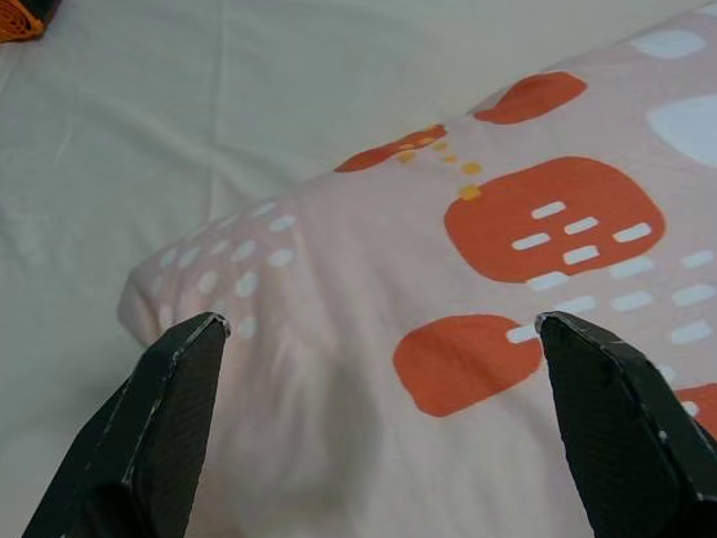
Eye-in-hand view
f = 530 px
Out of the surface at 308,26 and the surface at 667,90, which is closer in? the surface at 667,90
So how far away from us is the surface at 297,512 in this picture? 20.4 cm
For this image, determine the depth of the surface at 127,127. 52.0 cm
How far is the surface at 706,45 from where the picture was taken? 30.9 cm
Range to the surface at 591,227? 24.4 cm
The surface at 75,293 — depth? 43.0 cm
